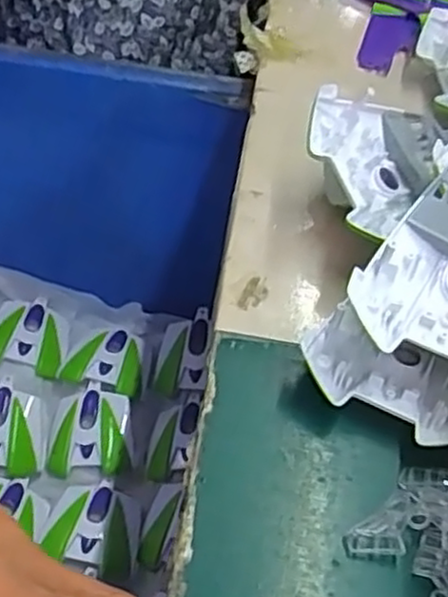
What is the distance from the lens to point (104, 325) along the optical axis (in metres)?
0.853

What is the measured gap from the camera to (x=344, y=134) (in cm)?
42.6

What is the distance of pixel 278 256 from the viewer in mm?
436

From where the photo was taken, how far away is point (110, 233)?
74.8 centimetres

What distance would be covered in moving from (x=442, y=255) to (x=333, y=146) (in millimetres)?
95

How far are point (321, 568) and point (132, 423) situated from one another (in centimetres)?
45.5

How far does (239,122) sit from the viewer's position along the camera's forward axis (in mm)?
629

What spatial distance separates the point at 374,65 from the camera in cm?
54.7

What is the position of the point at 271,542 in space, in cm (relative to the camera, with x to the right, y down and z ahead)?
(2.3, 11.6, 32.8)

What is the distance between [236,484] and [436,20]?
0.378m

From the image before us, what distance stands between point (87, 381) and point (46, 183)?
0.211 meters

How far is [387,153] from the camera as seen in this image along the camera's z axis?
17.71 inches

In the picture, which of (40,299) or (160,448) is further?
(40,299)

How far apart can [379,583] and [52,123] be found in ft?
1.616

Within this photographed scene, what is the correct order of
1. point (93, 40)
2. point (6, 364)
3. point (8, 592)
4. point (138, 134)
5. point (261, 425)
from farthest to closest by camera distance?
1. point (6, 364)
2. point (93, 40)
3. point (138, 134)
4. point (261, 425)
5. point (8, 592)

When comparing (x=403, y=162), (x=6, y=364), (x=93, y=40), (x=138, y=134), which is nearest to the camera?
(x=403, y=162)

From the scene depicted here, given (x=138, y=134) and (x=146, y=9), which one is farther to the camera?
(x=146, y=9)

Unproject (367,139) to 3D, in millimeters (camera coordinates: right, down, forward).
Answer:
(86, -93, 443)

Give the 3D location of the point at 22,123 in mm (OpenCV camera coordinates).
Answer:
(-179, -153, 660)

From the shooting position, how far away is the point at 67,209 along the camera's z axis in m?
0.735

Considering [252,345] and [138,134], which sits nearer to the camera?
[252,345]

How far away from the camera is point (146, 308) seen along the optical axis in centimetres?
83.5

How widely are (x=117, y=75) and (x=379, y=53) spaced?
0.691ft
